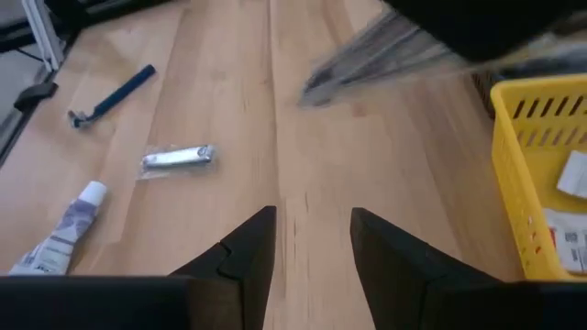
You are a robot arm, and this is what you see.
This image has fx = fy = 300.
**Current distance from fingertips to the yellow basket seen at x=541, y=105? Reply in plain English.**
0.159 m.

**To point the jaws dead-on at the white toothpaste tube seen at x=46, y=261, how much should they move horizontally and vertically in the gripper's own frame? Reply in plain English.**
Shift it 0.203 m to the left and 0.095 m down.

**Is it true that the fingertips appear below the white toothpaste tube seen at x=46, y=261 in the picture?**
No.

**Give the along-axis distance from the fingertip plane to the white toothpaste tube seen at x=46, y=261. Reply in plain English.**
Around 0.093 m forward.

